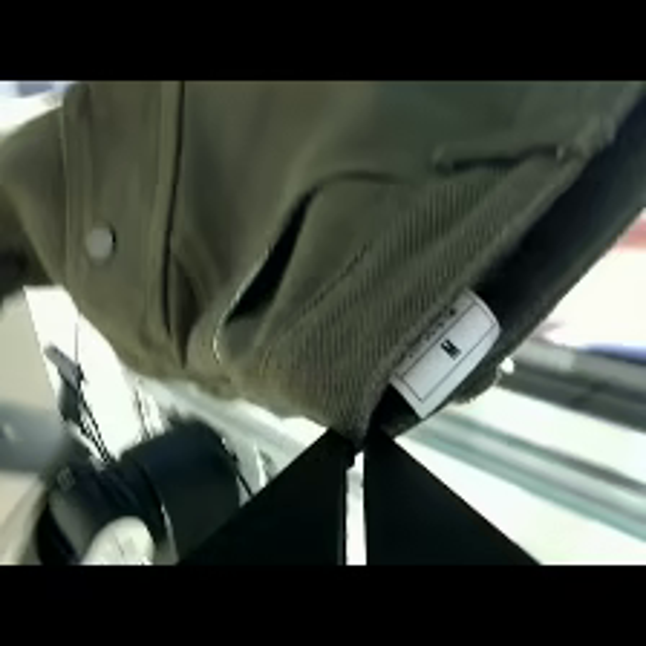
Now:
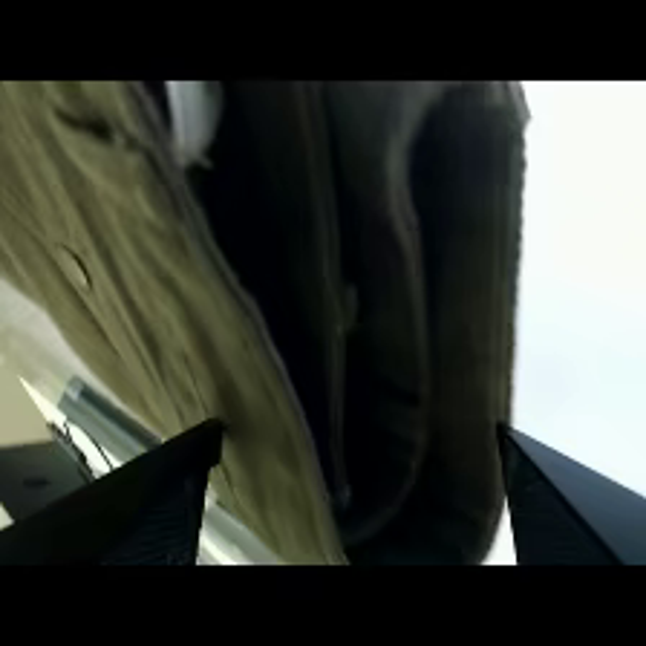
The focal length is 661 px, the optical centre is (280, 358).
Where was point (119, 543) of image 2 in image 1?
on the gripper
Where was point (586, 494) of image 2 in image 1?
on the gripper
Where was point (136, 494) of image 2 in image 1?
on the gripper
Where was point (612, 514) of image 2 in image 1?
on the gripper
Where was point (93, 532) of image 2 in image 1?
on the gripper
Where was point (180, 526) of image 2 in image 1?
on the gripper
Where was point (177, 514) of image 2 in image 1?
on the gripper
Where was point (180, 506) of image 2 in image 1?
on the gripper
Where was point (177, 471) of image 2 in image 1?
on the gripper
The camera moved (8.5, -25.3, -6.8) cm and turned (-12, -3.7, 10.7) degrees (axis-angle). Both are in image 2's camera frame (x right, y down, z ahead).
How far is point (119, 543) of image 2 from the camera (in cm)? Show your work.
Same point in image 1: it moves with the camera, so can't triangulate
Depth by eye: about 11.2 cm
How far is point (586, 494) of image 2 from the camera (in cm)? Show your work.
Same point in image 1: it moves with the camera, so can't triangulate
Depth by eye: about 12.4 cm
